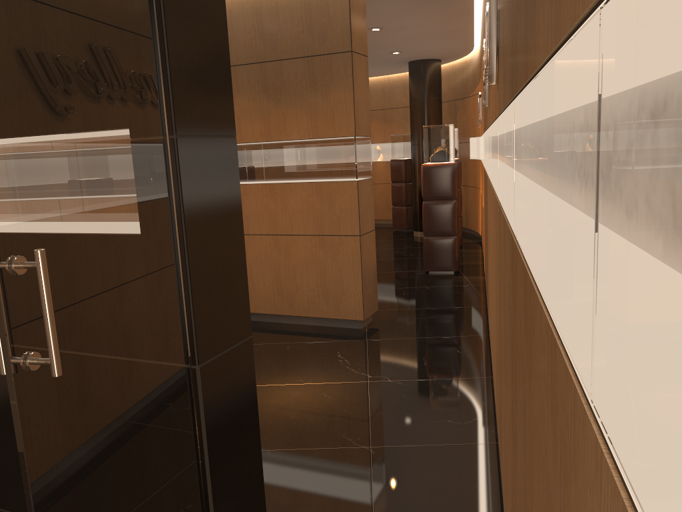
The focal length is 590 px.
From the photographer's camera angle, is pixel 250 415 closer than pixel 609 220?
No

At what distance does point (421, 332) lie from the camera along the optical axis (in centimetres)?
560

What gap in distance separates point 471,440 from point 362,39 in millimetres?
3737

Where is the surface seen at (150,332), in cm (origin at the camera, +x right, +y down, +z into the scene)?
(-65, 26, 201)

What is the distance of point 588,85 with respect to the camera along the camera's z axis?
0.62 meters

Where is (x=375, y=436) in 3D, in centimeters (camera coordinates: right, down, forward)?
(21, 110, 362)

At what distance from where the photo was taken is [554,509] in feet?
2.93

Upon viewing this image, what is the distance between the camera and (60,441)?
1.57m

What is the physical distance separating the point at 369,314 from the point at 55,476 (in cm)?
442

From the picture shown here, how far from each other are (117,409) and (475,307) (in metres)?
5.01

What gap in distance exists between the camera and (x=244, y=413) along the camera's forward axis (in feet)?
8.54

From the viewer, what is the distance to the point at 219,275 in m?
2.41

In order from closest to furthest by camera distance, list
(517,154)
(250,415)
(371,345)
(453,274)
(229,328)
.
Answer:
(517,154)
(229,328)
(250,415)
(371,345)
(453,274)

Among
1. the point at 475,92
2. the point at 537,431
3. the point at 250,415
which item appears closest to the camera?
the point at 537,431

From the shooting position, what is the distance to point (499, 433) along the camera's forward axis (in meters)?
3.12

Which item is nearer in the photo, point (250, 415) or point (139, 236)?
point (139, 236)

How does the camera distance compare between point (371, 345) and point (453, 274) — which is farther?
point (453, 274)

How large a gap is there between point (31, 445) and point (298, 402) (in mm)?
2798

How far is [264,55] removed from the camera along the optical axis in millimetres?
5621

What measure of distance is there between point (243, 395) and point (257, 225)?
11.6ft

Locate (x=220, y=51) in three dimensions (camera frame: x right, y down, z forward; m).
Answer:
(-0.49, -0.82, 2.37)

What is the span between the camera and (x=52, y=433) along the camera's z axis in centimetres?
154

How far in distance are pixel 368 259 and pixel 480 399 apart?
208cm
